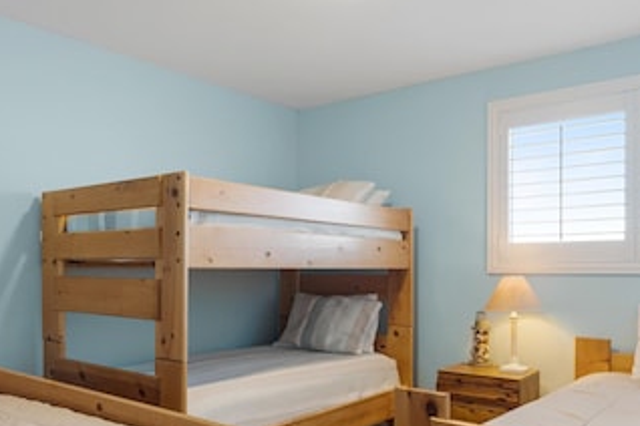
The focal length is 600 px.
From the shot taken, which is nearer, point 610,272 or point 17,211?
point 17,211

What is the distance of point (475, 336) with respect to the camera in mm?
3508

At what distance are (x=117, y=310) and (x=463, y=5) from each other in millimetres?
2042

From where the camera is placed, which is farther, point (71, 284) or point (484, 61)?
point (484, 61)

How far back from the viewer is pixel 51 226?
2755 millimetres

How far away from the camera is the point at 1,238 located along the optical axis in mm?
2664

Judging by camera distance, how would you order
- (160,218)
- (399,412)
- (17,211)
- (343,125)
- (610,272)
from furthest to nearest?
(343,125) → (610,272) → (17,211) → (160,218) → (399,412)

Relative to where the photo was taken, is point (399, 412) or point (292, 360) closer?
point (399, 412)

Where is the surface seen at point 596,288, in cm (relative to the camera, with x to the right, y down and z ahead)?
(145, 42, 334)

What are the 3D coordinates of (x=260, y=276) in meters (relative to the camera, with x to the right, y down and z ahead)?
(-0.42, 0.45, 4.10)

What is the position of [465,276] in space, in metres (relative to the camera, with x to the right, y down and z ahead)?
(0.87, 0.40, 3.74)

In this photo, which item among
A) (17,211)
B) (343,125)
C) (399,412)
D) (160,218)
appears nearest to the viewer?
(399,412)

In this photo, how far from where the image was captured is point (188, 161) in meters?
3.66

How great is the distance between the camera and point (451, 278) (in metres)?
3.79

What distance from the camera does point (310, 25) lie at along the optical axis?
3.04 metres

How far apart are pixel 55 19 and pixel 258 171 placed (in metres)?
1.73

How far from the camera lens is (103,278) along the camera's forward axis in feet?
8.19

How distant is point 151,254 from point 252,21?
1322 millimetres

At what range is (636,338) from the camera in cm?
316

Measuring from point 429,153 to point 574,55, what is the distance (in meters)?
0.92

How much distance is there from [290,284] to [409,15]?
2009 mm

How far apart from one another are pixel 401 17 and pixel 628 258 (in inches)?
66.5

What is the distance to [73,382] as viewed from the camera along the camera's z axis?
259cm
